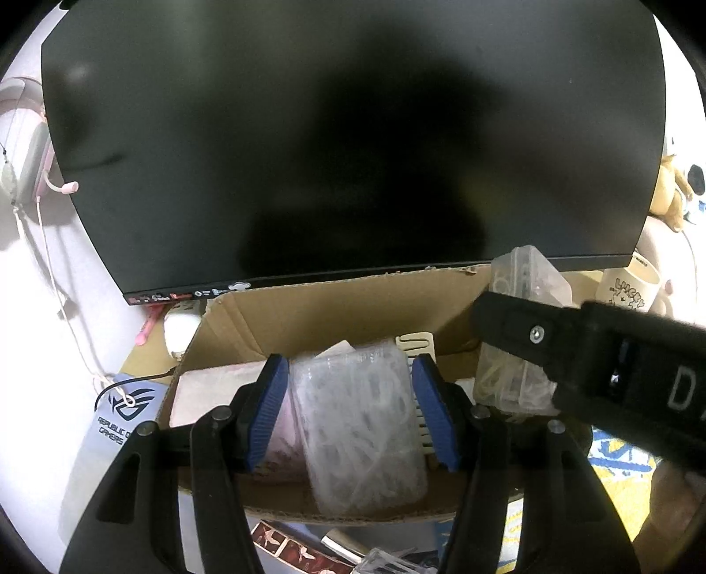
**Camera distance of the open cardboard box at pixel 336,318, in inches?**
That's 8.6 inches.

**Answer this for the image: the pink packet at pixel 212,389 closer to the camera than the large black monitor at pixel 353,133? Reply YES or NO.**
YES

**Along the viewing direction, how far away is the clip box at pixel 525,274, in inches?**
3.7 inches or so.

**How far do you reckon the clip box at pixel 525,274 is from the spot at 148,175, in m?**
About 0.250 metres, straight-line.

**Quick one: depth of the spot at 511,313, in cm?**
The depth is 7.8 centimetres.

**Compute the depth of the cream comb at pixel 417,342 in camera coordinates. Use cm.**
It's roughly 20.6 centimetres from the lens.

